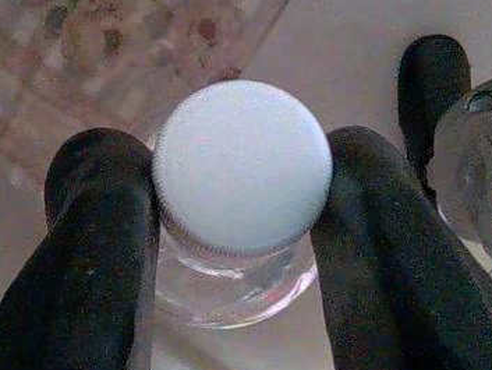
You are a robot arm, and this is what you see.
1. Edge to edge, how wide is the white cap? No need to be exact. Reply in plain English.
The real width of the white cap is roughly 0.03 m.
2. Give me the range from the camera to the white cap. No need to be exact. Reply in plain English.
In camera coordinates, the white cap has a depth of 0.09 m.
